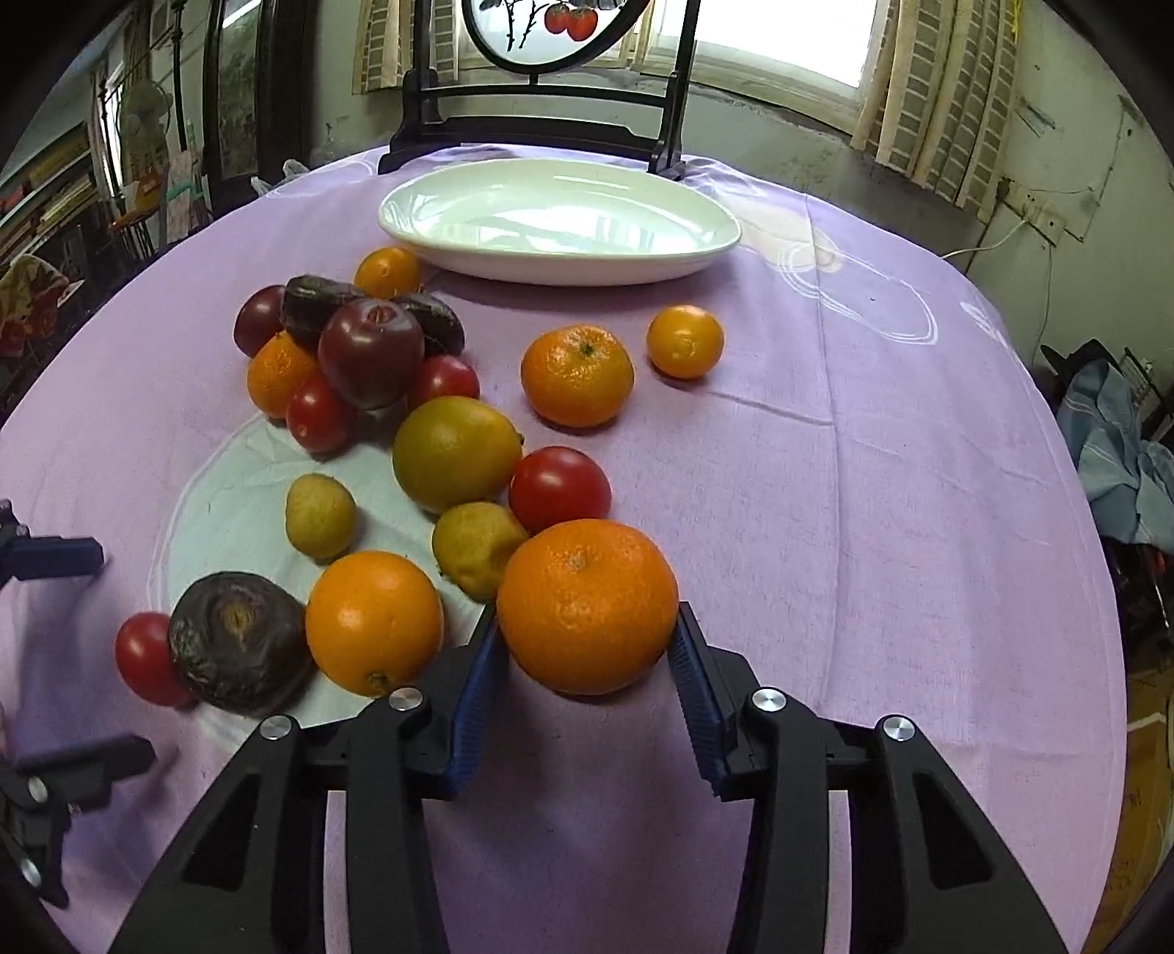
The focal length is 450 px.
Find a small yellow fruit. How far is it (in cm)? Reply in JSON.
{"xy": [475, 538], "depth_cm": 11.9}
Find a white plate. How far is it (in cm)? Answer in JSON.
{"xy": [507, 220], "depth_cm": 29.0}
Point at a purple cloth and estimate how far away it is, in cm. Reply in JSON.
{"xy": [866, 508], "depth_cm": 16.4}
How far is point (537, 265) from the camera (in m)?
0.197
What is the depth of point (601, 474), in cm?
13.5
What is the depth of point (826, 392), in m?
0.208
